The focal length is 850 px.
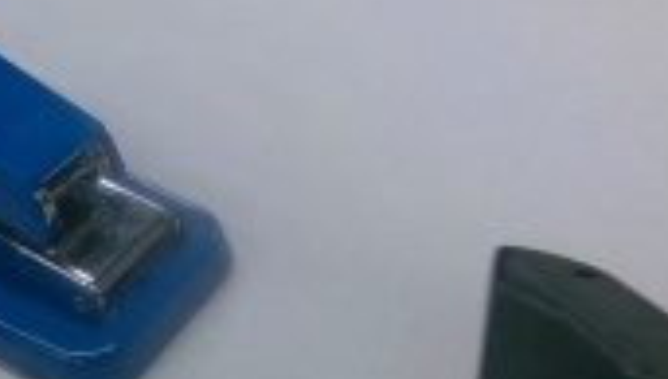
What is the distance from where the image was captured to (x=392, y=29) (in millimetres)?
248

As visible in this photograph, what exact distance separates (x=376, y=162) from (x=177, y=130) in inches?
1.96

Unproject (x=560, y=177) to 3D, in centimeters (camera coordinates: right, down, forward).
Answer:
(4.8, -0.2, 20.3)

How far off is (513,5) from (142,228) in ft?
0.464

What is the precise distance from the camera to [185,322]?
0.165m

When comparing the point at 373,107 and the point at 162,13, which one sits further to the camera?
the point at 162,13

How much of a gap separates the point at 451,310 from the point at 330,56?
0.301 ft

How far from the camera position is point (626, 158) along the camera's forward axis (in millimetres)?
208

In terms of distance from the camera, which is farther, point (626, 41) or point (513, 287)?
point (626, 41)

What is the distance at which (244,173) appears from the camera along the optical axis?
0.202 metres

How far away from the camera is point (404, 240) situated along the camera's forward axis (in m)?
0.187

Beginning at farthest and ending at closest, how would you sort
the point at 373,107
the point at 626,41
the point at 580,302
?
the point at 626,41 > the point at 373,107 > the point at 580,302

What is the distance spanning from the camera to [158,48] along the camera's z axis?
24.2 centimetres

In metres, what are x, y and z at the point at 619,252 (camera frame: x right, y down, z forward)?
(0.055, 0.013, 0.186)

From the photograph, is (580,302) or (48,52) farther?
(48,52)

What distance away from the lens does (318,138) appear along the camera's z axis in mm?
212

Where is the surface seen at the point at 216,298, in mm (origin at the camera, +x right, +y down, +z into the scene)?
(-24, 22, 172)

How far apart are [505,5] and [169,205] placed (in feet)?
0.429

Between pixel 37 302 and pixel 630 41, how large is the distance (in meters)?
0.170

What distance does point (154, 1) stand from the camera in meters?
0.261

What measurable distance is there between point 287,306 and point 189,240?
0.024 metres

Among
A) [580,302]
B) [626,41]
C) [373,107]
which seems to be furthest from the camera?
[626,41]

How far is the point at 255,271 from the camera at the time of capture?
0.178m
